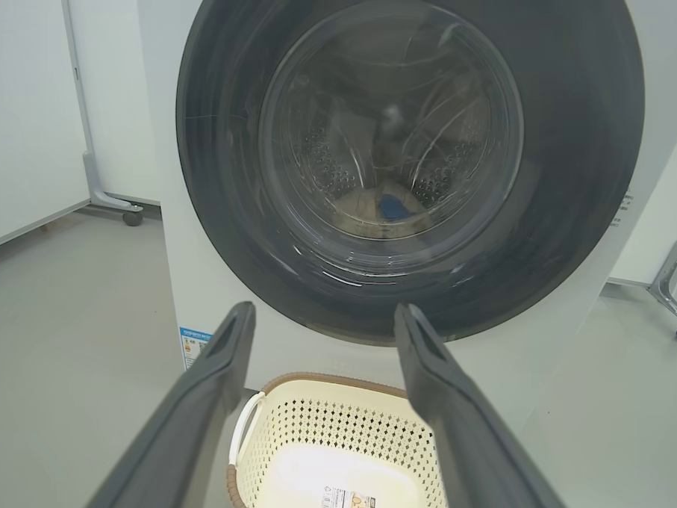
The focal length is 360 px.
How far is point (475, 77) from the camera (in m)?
0.383
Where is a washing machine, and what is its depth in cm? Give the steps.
Location: (415, 146)
Endpoints: (162, 214), (637, 214)
Size in the image = 637 − 162 = 475 px
Physical size ≈ 59.7 cm
Depth = focal length × physical size ÷ size in the image = 360 × 59.7 ÷ 475 = 45.2 cm
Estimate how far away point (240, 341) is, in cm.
9.0
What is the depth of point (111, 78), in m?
1.113
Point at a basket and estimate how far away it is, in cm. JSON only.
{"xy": [332, 458], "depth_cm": 58.5}
